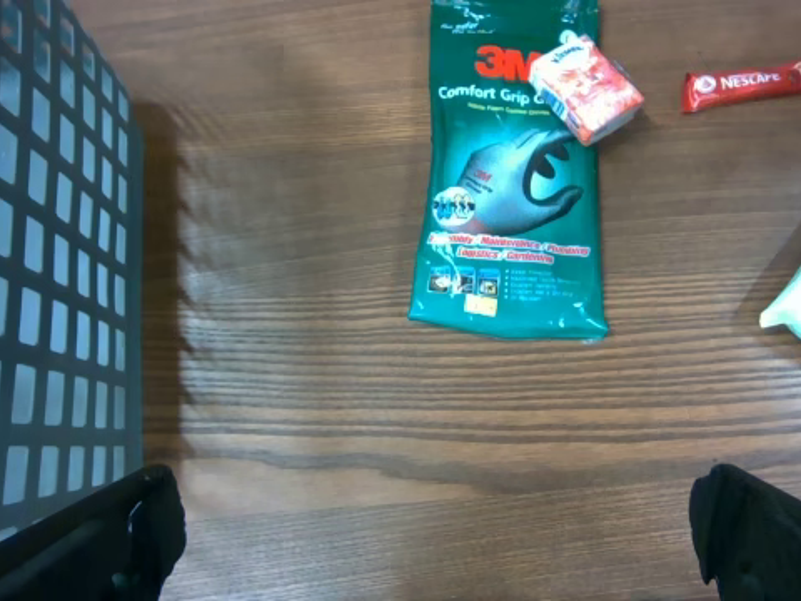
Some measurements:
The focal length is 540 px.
The gripper tips — how far from the grey basket at (x=27, y=152)? Roughly is fine. 29 centimeters
